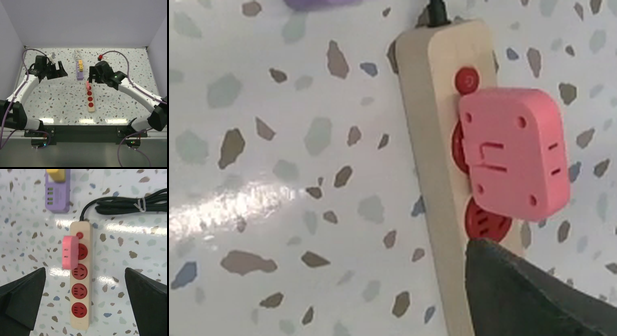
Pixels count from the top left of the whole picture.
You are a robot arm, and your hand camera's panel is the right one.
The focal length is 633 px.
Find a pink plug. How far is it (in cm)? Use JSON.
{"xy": [514, 152], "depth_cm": 30.8}
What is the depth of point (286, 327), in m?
0.34
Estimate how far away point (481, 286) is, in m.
0.13
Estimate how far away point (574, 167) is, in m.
0.44
